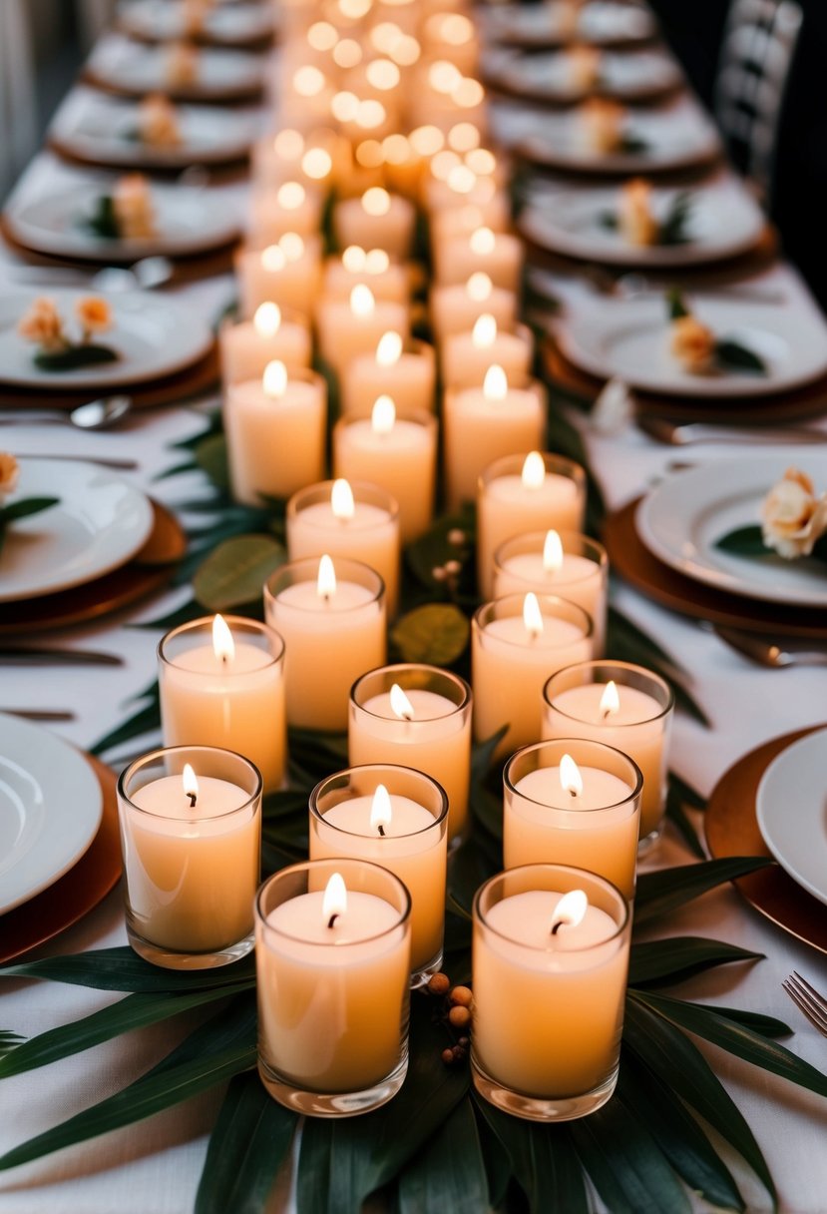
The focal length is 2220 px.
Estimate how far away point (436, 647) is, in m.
1.190
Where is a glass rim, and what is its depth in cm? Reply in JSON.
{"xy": [339, 864], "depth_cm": 93.0}
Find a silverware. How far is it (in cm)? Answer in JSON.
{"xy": [723, 433], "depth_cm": 151.8}
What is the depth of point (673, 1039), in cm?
94.4
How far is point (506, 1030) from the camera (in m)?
0.908
